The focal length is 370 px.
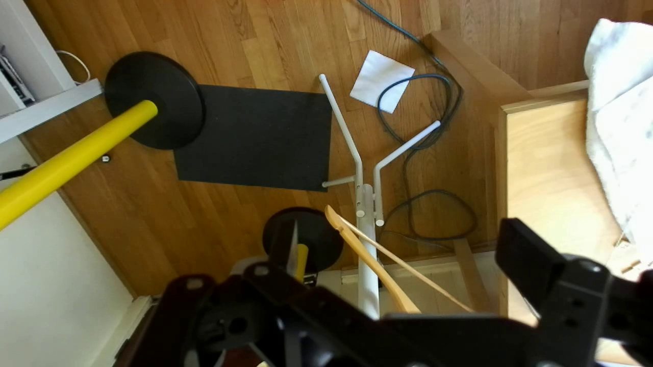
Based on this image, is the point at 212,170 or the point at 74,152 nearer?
the point at 74,152

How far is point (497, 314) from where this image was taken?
1.163 metres

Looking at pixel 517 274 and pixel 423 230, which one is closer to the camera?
pixel 517 274

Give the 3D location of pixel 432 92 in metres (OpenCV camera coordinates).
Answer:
(0.344, -0.311, 1.242)

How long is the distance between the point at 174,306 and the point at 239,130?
131.6cm

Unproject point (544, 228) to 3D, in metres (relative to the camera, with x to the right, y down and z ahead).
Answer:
(0.356, 0.071, 0.619)

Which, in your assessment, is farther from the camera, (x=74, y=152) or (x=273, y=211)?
(x=273, y=211)

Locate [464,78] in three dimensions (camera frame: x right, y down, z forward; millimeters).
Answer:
(289, -231, 800)

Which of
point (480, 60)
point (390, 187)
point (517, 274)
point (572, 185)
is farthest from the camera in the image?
point (390, 187)

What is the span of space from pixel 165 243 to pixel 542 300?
1758mm

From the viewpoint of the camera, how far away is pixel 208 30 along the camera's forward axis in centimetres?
119.9

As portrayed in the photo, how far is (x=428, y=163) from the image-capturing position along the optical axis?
1374 millimetres

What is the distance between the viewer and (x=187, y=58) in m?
1.251

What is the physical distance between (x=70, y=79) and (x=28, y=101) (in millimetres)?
137

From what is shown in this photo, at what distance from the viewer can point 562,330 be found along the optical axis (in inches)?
3.23

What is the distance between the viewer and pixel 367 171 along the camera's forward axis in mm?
1410

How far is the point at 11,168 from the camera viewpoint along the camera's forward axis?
1.351 metres

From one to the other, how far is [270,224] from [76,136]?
80.7 cm

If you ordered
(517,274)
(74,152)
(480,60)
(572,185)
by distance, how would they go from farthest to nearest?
(74,152), (480,60), (572,185), (517,274)

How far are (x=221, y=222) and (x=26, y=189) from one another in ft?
2.721

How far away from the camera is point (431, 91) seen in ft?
4.069

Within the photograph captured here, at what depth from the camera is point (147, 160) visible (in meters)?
1.458

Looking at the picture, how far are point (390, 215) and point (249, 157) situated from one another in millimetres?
599
